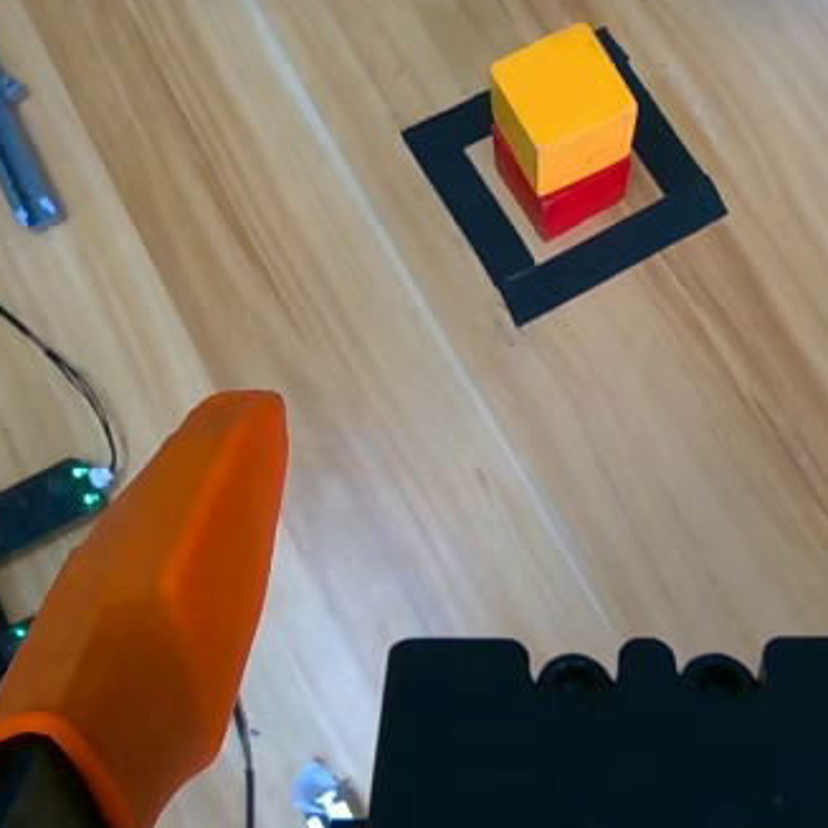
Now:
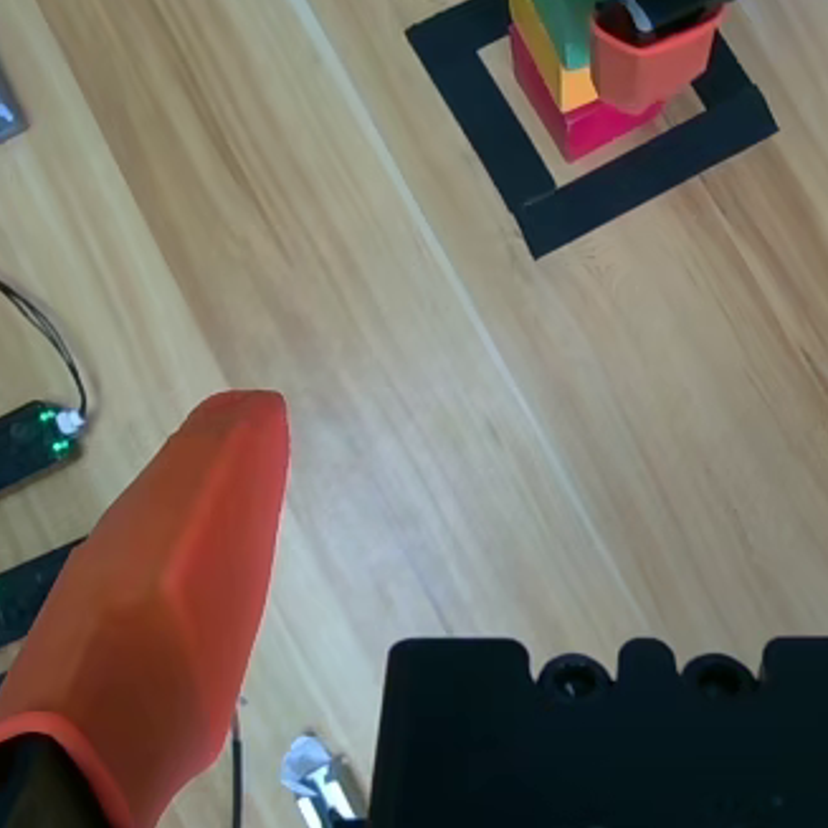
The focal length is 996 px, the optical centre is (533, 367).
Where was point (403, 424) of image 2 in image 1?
[402, 474]
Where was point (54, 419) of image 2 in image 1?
[87, 474]
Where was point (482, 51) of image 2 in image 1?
[468, 149]
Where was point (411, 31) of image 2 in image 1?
[406, 132]
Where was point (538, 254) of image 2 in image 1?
[520, 322]
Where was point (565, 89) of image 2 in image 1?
[542, 174]
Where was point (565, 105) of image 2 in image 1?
[542, 189]
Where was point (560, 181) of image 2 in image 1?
[539, 258]
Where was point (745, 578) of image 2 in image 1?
[712, 607]
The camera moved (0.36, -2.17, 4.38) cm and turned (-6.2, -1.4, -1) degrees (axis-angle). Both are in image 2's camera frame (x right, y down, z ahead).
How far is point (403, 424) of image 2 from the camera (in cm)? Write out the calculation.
In image 1: (402, 474)
Lens distortion: small
Without the rotation = (402, 474) rotated by (6.2, 1.4, 1) degrees = (426, 364)
Parallax in y = 364 - 424 = -60 px
Pixels from centre = 364 - 367 = -3 px
Depth = (focal length * move down - pixels from centre * move ahead) / parallax = (996 * (-2.17) - (-3) * 4.38) / (-60) = (-2161.32 - (-13.14)) / (-60) = -2148.18 / (-60) = 35.8 cm
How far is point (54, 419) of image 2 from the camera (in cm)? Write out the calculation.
In image 1: (87, 474)
Lens distortion: small
Without the rotation = (87, 474) rotated by (6.2, 1.4, 1) degrees = (117, 358)
Parallax in x = 117 - 54 = 63 px
Pixels from centre = 117 - 533 = -416 px
Depth = (focal length * move right - pixels from centre * move ahead) / parallax = (996 * 0.36 - (-416) * 4.38) / 63 = (358.56 - (-1822.08)) / 63 = 2180.64 / 63 = 34.6 cm
